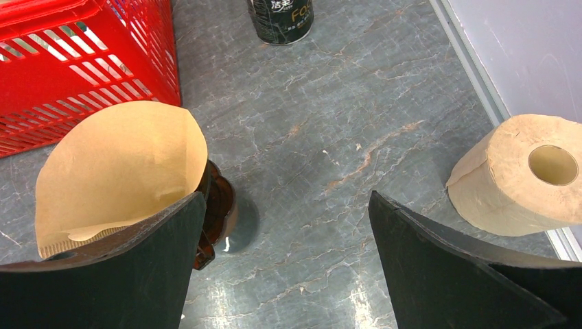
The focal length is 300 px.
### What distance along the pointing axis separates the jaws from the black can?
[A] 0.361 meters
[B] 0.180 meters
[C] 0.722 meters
A

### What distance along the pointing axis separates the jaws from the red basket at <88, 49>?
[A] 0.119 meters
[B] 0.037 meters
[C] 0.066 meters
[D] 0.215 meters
D

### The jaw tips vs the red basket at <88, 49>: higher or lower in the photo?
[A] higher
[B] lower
B

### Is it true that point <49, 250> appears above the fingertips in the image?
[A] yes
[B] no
B

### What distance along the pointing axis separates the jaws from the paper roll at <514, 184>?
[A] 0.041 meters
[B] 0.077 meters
B

